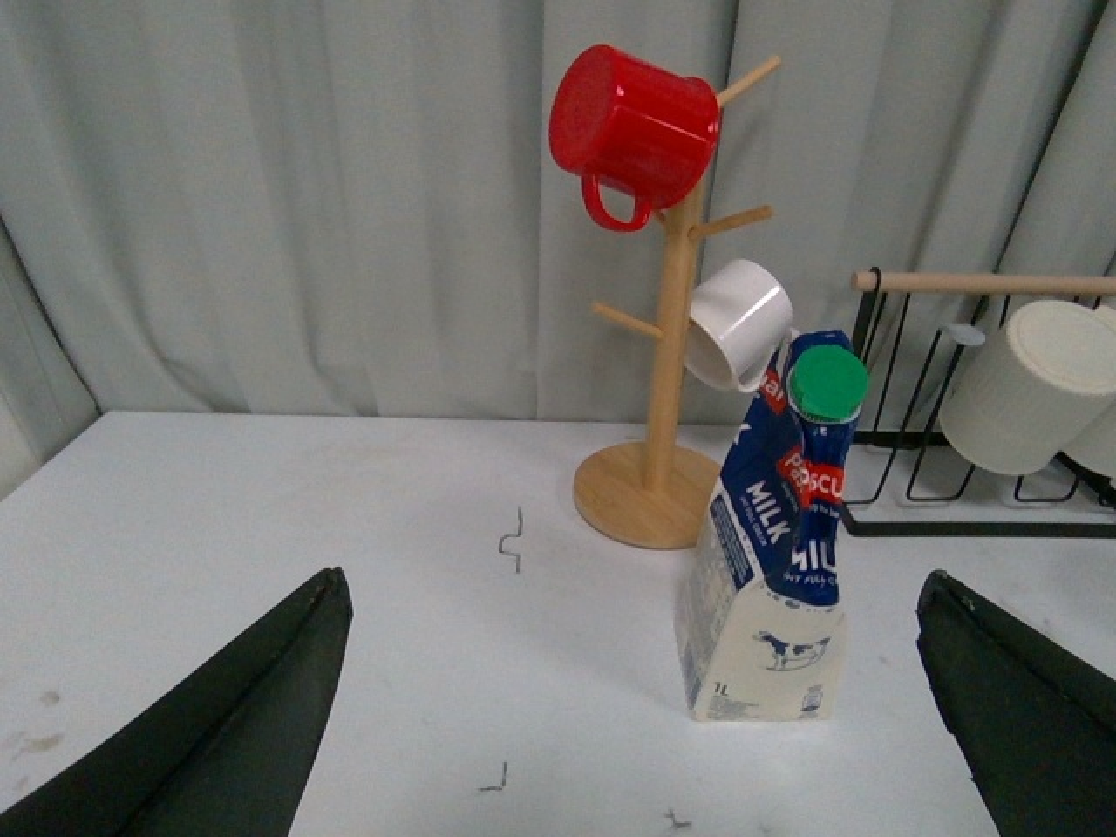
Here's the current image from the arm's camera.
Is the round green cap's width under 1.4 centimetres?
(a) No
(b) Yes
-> (a)
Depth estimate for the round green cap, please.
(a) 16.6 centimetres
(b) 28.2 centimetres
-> (b)
